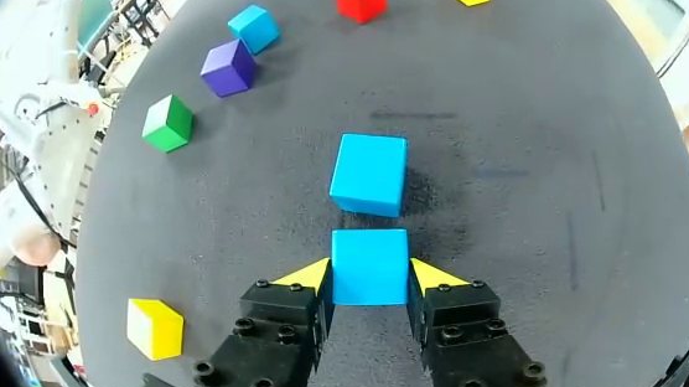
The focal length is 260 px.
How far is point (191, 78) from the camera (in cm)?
19.4
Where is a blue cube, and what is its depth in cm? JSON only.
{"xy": [369, 262], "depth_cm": 9.6}
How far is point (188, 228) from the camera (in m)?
0.14
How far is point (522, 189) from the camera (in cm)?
13.1
